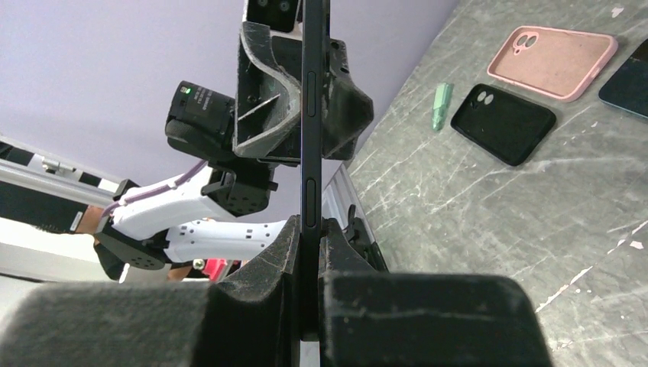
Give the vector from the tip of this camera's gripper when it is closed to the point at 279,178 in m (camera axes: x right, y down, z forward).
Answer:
(-0.118, -0.027, 0.663)

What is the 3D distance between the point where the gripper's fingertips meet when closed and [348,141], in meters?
0.08

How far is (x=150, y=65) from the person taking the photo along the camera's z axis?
2.124 ft

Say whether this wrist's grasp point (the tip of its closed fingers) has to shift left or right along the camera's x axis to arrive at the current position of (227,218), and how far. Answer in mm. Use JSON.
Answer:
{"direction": "left", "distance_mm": 120}

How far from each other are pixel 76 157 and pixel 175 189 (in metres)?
0.50

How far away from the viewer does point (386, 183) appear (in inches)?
24.84

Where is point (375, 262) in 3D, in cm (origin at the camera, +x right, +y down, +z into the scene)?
(7.7, 13.6, 56.0)

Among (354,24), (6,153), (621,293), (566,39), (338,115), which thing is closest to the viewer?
(338,115)

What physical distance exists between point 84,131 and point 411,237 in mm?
714

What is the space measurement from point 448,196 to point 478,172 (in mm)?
56

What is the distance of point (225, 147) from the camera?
320 mm

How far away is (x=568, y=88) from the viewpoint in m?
0.37

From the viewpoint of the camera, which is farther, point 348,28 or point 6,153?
point 6,153

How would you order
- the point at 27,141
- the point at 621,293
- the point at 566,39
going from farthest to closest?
the point at 27,141
the point at 566,39
the point at 621,293

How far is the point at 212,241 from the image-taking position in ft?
1.65

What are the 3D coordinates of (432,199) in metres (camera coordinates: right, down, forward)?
(0.157, 0.027, 0.504)

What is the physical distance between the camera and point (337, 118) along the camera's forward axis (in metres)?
0.22

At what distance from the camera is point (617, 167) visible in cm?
30.6

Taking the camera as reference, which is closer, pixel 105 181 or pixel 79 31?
pixel 79 31

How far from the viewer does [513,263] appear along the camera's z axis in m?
0.36

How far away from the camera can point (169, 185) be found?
428mm

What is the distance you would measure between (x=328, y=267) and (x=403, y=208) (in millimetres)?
489

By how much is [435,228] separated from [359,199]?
0.24 m

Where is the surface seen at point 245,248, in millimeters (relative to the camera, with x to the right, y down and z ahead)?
(-129, 101, 508)

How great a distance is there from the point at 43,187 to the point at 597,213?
994 millimetres

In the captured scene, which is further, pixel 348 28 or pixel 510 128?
pixel 348 28

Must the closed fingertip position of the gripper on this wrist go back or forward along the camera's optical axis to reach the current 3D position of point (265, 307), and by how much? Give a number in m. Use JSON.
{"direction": "back", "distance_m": 0.106}
